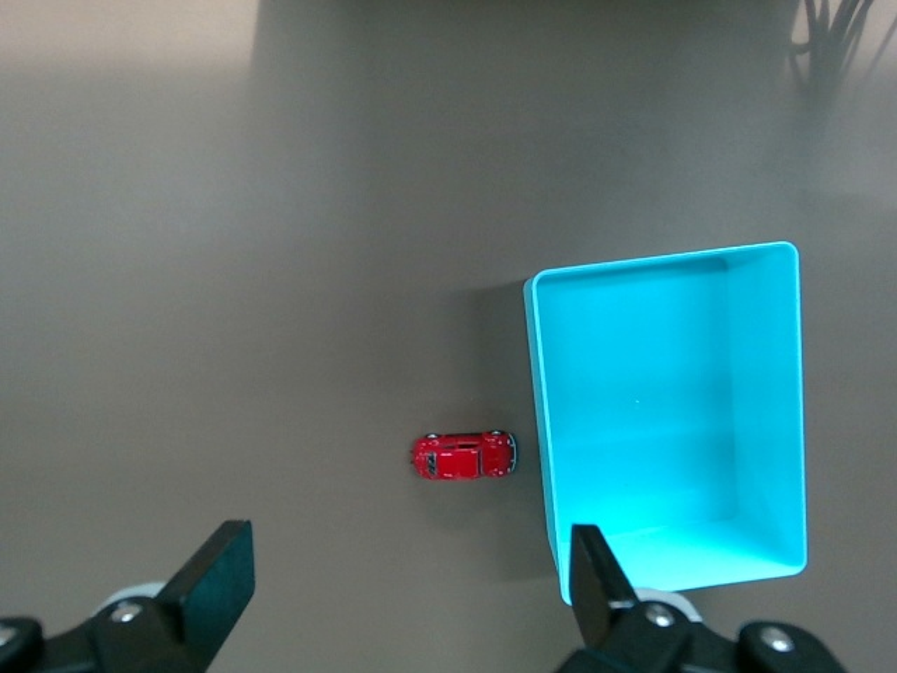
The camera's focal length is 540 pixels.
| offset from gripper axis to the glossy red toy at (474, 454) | 3.7 centimetres right, then 10.1 centimetres down |
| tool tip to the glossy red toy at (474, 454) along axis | 37.3 centimetres |
